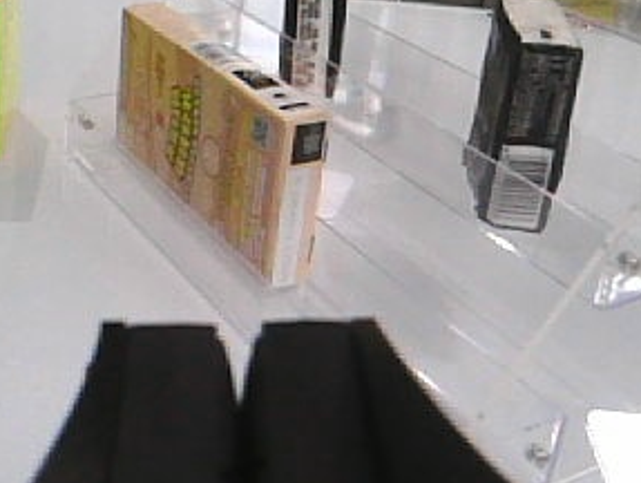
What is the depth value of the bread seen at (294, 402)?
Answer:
Not visible
